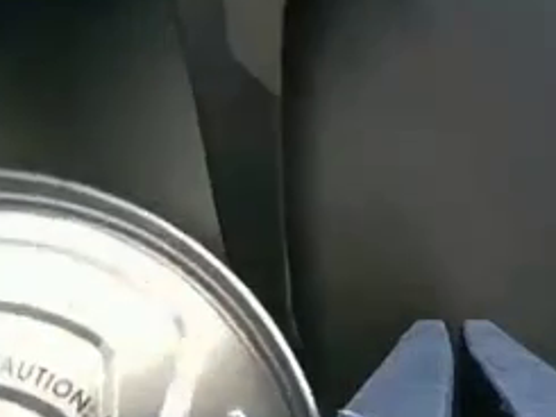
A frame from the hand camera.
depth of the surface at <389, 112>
roughly 0.132 m
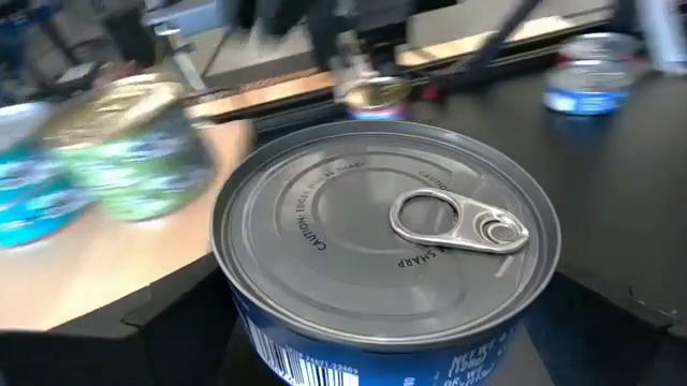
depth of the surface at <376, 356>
roughly 0.065 m
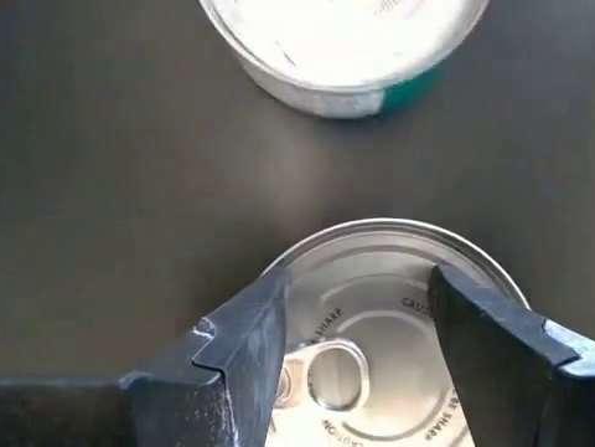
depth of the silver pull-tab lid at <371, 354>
roughly 0.115 m
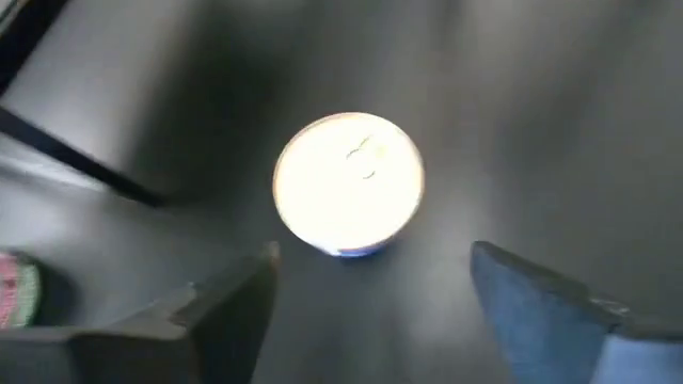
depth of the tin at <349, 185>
roughly 0.201 m
